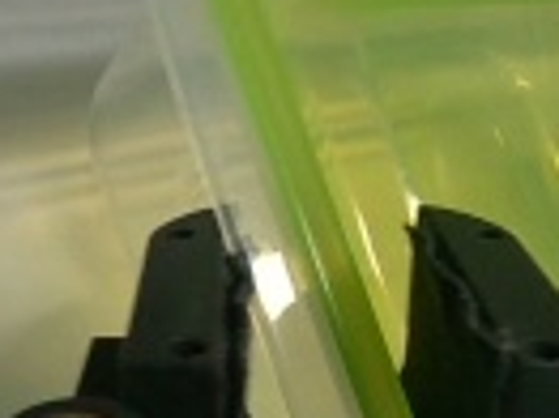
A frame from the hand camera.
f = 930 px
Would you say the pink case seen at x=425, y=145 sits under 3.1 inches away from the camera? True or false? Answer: I can't tell, because I don't see any pink case.
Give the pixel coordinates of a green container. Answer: x=531, y=134
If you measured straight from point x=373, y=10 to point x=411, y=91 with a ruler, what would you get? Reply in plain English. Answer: Straight line: 0.6 inches.
